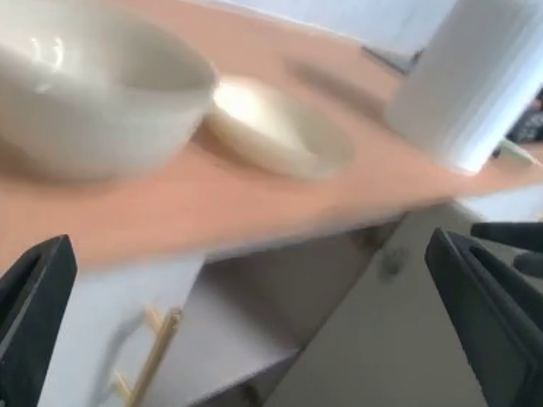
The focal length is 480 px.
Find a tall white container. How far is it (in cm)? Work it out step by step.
Location: (483, 73)
Opposite edges: (432, 41), (527, 104)
Apparent size = √((527 - 432)² + (104 - 41)²) = 114 px
Physical size ≈ 12.8 cm
Depth = focal length × physical size / apparent size = 480 × 12.8 / 114 = 53.9 cm
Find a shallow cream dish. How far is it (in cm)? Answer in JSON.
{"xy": [280, 125], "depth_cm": 45.3}
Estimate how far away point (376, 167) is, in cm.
48.9
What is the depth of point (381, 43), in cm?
132.1
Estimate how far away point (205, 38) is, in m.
0.672
